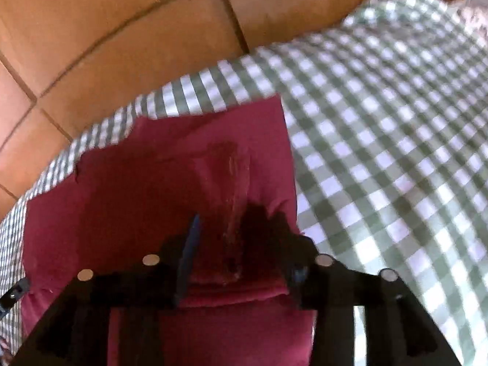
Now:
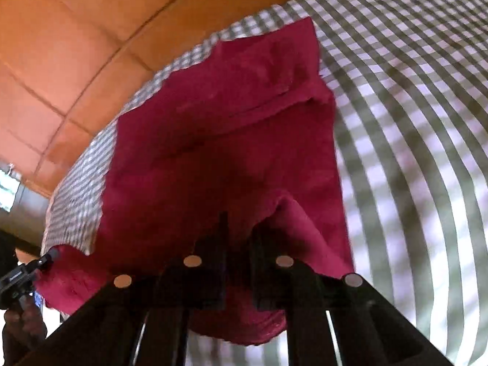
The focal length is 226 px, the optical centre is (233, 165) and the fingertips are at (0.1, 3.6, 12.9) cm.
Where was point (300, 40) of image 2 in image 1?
[264, 141]
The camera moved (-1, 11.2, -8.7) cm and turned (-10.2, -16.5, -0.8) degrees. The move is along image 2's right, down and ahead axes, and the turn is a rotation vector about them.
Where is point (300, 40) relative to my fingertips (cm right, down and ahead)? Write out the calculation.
Match in image 1: (264, 141)
Lens distortion: too large to triangulate
Estimated depth ≈ 24.9 cm
Right of the camera ≈ 8.6 cm
Down from the camera ≈ -16.1 cm
From the fingertips = (right, down, depth) - fingertips = (8.6, -16.1, 24.9) - (0.1, 3.6, 12.9) = (8.5, -19.7, 12.0) cm
Would closing now pinch that exact spot? no
